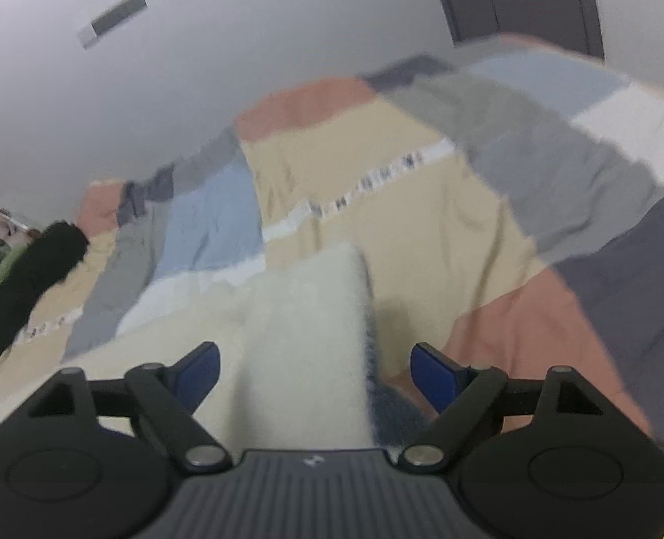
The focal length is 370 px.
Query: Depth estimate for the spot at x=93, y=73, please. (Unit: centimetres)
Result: It's 126.5 cm away.
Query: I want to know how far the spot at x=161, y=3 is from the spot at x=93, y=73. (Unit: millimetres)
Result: Somewhere around 445 mm.
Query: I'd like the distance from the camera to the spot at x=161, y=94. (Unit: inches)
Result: 56.0 in or so.
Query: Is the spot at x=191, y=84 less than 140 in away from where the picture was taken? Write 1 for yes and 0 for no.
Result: 1
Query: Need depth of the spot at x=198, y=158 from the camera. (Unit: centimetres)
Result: 64.8 cm, roughly.
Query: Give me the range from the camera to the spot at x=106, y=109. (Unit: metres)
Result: Depth: 1.383 m.
